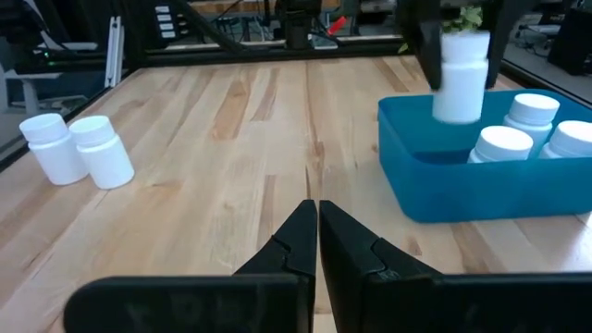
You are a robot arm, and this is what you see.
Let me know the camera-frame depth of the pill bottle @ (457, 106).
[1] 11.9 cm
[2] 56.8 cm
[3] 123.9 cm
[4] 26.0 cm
4
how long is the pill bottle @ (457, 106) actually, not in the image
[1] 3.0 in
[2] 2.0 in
1
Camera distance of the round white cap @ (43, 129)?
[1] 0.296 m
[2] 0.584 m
1
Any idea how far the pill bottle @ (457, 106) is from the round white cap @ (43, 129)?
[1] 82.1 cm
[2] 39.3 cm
2
